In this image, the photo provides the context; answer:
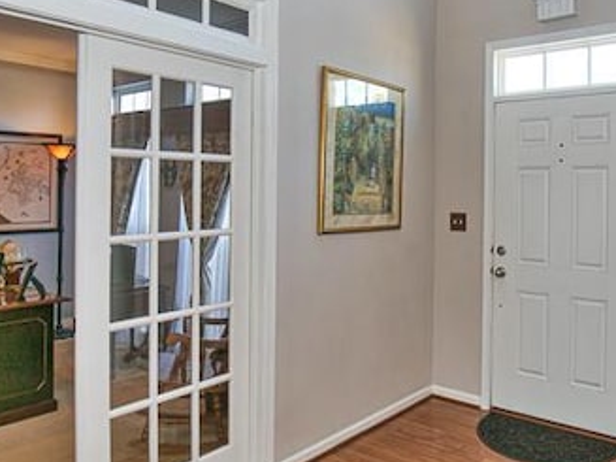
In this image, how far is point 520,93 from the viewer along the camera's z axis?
3606 millimetres

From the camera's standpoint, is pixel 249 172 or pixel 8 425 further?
pixel 8 425

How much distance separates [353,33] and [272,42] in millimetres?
674

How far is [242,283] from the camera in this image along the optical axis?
9.74 ft

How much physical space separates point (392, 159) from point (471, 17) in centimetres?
117

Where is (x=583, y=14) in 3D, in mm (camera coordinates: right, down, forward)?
(1696, -1336, 3290)

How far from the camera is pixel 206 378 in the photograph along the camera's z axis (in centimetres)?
290

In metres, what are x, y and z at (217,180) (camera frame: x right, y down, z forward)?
(-0.41, -0.25, 2.83)

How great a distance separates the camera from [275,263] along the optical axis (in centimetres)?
302

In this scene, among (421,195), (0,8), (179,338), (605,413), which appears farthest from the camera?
(421,195)

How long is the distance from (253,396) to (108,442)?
71 centimetres

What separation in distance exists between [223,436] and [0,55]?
405 cm

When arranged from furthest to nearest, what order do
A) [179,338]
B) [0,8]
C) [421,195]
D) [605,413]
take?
1. [421,195]
2. [605,413]
3. [179,338]
4. [0,8]

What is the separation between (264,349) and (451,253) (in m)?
1.67

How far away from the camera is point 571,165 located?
341 centimetres

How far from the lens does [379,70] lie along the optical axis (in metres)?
3.57

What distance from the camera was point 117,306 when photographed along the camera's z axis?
2548 mm

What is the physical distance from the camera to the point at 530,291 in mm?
3673

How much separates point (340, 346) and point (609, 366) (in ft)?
5.33

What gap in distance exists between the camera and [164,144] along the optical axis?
8.59 feet

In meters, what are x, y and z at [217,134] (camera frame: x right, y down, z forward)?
(-0.41, -0.46, 2.81)

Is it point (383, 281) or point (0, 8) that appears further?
point (383, 281)

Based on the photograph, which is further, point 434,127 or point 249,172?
point 434,127
